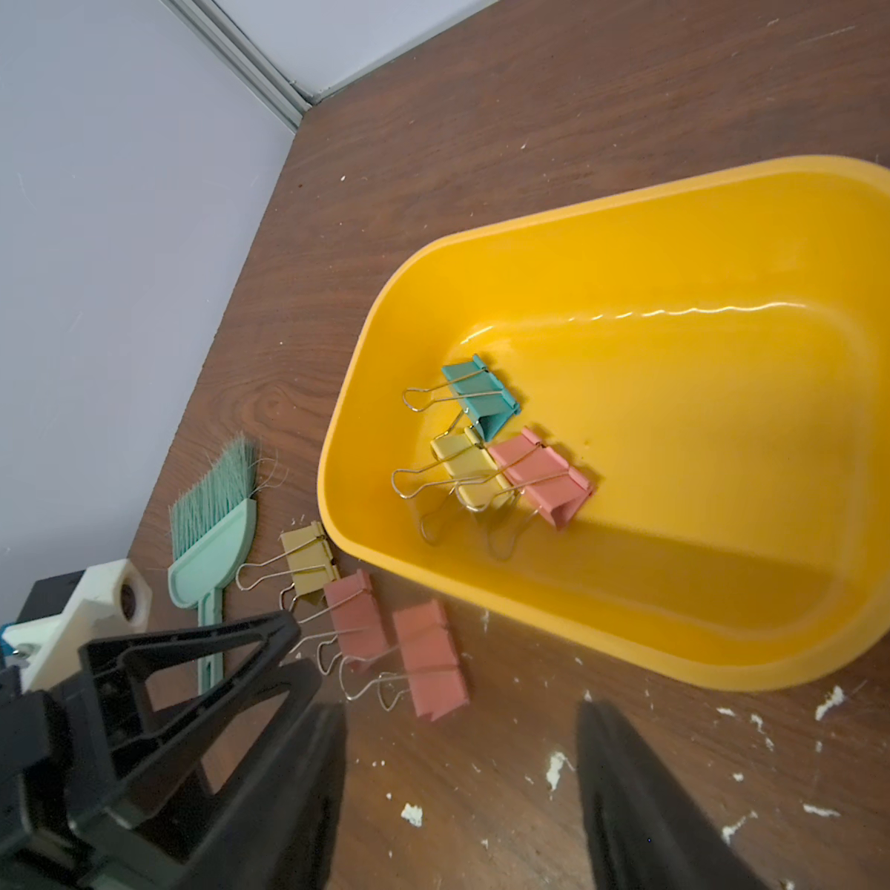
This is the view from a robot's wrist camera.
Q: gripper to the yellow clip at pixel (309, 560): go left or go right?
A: Going by the photo, left.
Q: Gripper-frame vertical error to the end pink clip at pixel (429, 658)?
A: Shift 12.2 cm down.
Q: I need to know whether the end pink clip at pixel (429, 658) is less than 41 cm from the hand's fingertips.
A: Yep.
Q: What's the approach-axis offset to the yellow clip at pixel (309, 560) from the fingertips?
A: That'd be 21.2 cm.
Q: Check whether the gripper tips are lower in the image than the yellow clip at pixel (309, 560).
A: Yep.
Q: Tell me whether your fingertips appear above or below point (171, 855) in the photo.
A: In the photo, the fingertips are above point (171, 855).
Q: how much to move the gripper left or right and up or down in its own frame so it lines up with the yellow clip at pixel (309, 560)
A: Go 8.8 cm left and 13.0 cm down.
